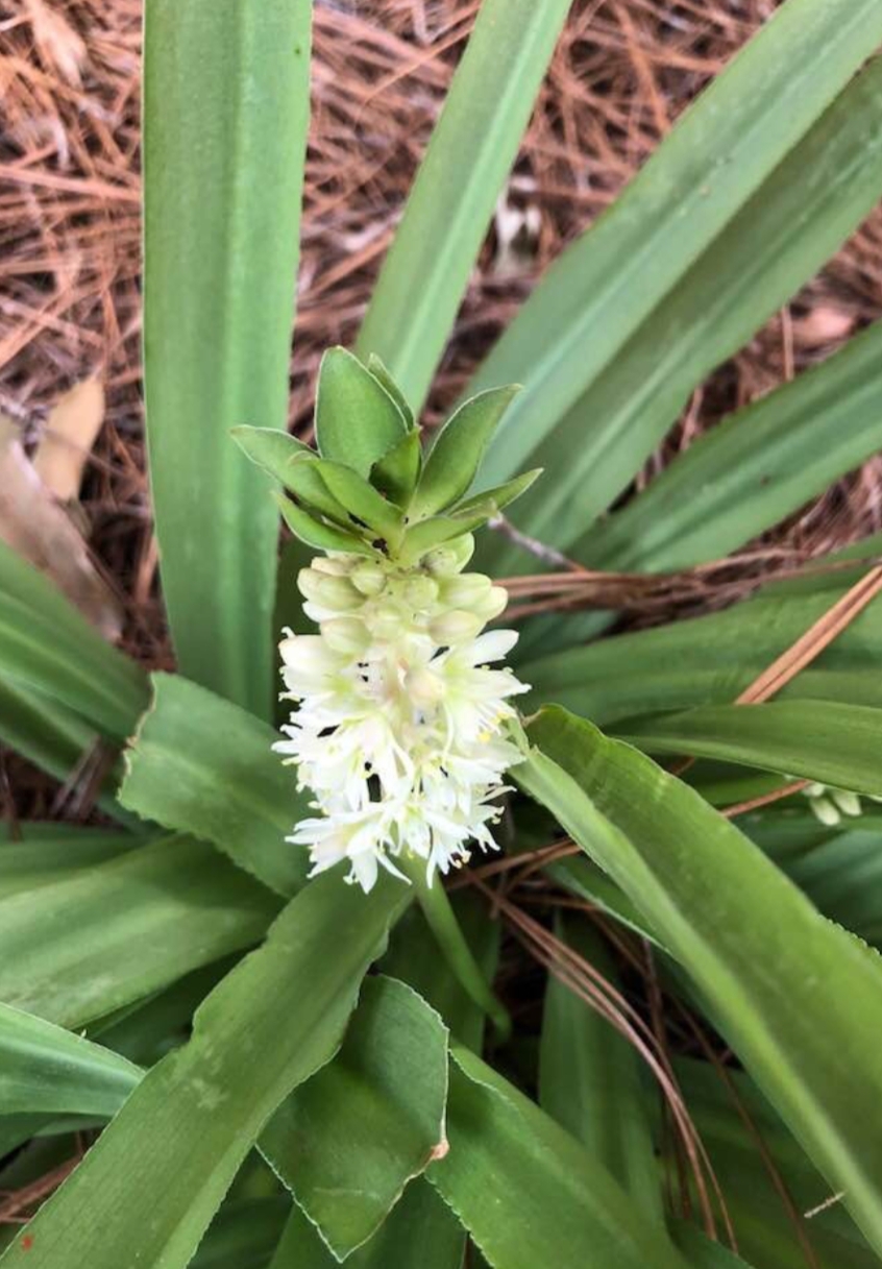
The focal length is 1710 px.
What's the actual width across the long green leaf near (597, 1077)? I'd say 4.2 cm.
Set the gripper width for the strap-shaped leaf near (364, 1117): how wide is it? I'd put it at 5.3 cm.
I need the width of the fallen dried leaf near (70, 439). I'd put it at 2.5 cm.
